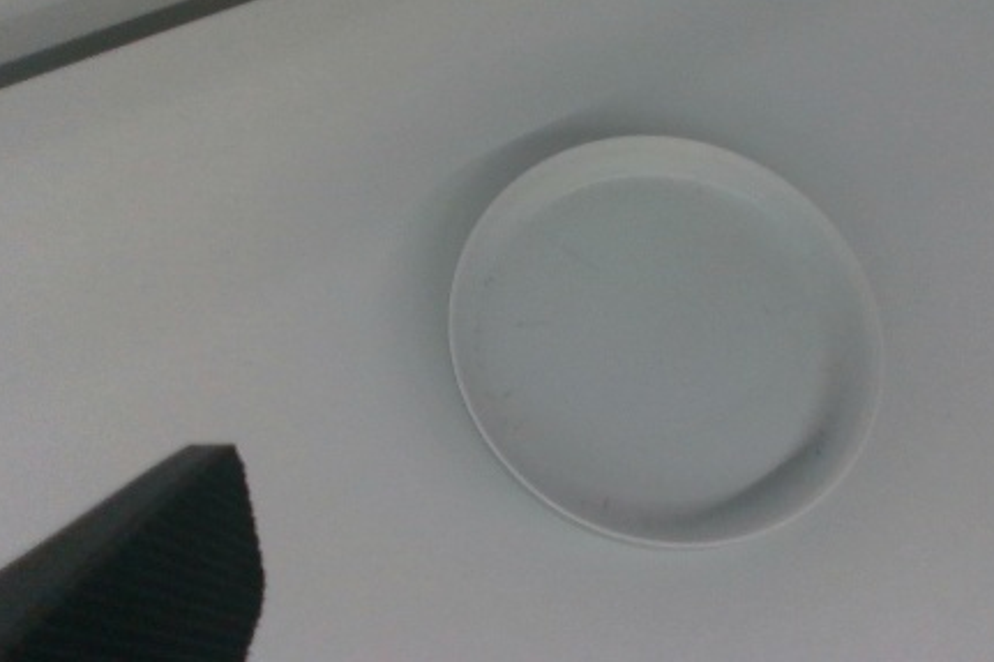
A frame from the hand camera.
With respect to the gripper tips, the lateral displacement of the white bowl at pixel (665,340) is 17 millimeters right.
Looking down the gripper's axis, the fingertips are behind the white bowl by 310 millimeters.
